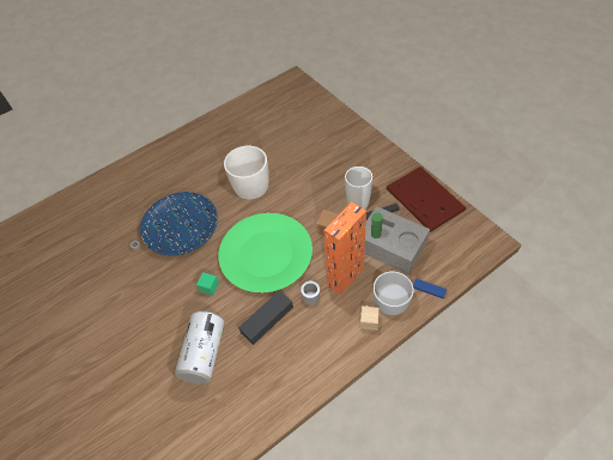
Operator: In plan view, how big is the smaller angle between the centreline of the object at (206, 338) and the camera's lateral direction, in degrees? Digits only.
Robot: 82
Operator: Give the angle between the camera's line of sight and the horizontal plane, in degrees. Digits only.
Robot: 55
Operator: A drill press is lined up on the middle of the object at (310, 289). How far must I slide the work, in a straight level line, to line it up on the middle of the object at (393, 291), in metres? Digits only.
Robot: 0.163
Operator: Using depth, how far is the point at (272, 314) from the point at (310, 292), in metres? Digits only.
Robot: 0.096
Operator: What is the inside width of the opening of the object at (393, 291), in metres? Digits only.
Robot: 0.073
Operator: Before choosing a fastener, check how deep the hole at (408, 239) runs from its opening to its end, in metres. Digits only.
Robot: 0.008
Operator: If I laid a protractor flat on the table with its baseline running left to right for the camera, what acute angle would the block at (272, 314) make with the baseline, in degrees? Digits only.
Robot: 45
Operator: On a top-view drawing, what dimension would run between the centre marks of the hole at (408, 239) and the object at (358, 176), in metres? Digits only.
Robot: 0.171
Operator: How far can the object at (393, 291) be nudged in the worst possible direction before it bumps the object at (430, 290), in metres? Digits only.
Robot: 0.013
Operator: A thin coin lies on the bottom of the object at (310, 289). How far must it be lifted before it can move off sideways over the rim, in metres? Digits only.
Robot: 0.031
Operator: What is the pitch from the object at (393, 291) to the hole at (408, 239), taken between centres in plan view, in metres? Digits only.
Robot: 0.112
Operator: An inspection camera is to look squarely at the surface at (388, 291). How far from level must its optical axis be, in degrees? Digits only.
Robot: 89
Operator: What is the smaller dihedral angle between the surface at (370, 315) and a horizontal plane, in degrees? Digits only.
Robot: 2
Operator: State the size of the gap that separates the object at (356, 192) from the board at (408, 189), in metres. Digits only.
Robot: 0.054
